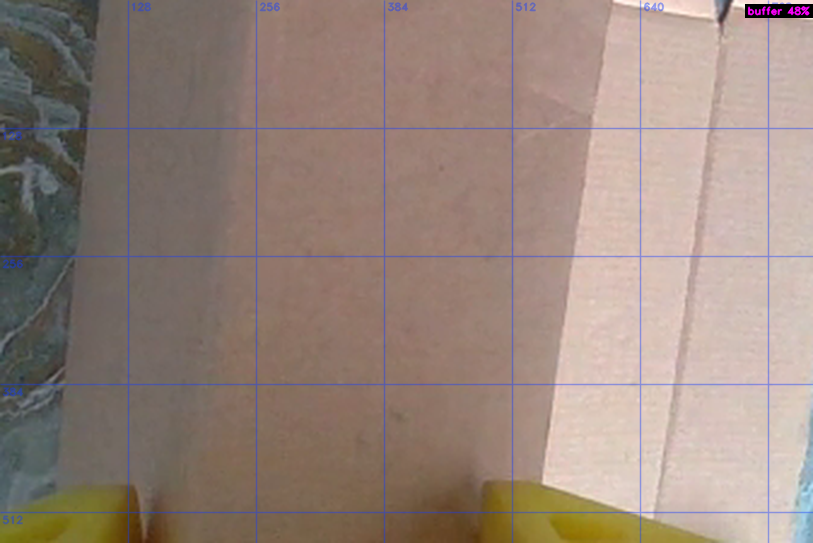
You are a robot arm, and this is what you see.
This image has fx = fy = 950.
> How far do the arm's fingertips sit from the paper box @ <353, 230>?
33 millimetres.
